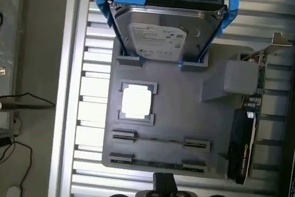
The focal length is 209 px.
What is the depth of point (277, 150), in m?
0.32
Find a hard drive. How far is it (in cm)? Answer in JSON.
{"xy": [164, 30], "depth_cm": 21.0}
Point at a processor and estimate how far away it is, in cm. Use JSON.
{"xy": [137, 102], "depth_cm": 30.9}
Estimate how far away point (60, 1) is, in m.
1.17
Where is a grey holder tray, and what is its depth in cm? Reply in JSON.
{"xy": [191, 107], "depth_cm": 31.9}
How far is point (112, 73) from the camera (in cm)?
32.4
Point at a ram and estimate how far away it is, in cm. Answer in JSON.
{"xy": [161, 140], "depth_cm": 31.5}
